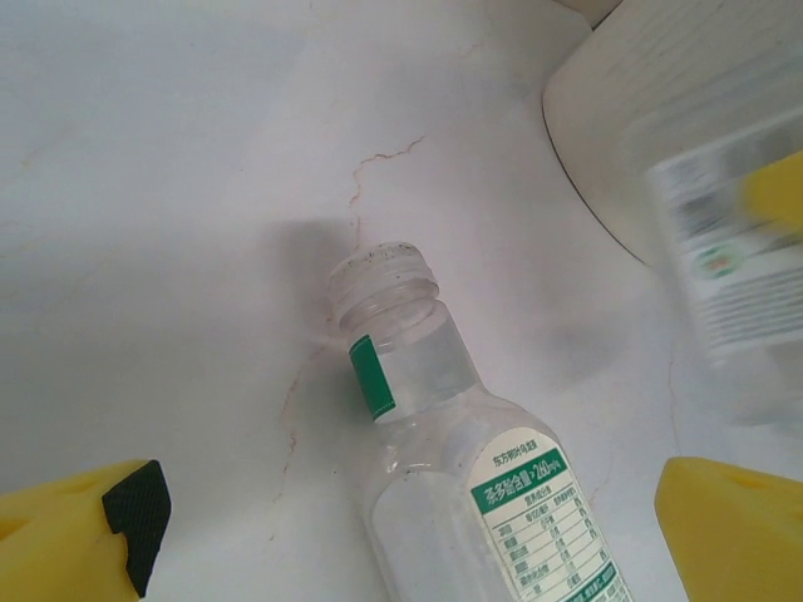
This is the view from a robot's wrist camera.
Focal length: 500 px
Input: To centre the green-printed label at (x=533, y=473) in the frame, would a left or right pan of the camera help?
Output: right
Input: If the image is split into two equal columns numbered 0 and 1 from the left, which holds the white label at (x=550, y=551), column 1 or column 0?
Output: column 1
